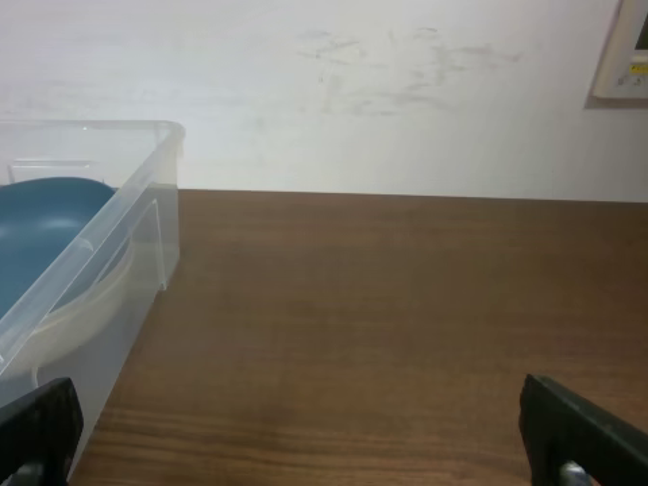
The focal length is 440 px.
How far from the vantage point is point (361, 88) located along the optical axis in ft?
1.82

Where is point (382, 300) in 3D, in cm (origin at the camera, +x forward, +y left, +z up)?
(41.2, -5.3, -5.3)

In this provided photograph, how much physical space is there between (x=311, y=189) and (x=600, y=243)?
0.36 metres

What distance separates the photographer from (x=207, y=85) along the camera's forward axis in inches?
21.75

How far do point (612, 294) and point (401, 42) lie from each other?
353 mm

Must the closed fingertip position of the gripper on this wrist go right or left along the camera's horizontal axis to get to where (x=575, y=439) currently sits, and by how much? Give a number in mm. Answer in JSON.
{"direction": "right", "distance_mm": 51}

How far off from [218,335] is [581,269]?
37.8 centimetres

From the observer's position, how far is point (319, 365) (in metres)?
0.34

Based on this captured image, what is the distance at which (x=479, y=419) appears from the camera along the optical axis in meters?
0.30

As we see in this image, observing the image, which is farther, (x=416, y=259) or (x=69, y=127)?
(x=416, y=259)

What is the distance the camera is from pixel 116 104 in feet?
1.85

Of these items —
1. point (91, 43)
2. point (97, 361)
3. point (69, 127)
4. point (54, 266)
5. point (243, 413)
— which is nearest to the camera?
point (54, 266)

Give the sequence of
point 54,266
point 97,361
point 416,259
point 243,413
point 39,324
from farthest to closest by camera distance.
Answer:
point 416,259, point 243,413, point 97,361, point 54,266, point 39,324

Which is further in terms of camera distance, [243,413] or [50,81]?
[50,81]

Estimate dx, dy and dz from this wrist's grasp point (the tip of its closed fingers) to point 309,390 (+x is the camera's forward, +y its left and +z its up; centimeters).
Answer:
(22.0, 0.3, -7.1)

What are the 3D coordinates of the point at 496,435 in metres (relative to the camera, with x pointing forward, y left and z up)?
(0.292, -0.111, -0.125)

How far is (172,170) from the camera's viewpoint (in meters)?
0.38

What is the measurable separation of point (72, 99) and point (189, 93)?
0.530 ft

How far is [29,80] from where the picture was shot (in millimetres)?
545

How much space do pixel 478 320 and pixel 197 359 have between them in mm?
241

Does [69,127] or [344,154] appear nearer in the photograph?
[69,127]

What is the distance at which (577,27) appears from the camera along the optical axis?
20.38 inches

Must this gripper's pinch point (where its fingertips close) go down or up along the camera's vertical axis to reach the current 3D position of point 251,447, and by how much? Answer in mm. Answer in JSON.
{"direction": "down", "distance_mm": 94}

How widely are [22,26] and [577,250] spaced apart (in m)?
0.71

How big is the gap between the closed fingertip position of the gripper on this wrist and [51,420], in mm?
47

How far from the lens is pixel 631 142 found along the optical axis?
0.59 m

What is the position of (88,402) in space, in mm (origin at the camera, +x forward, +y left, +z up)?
(267, 150, -102)
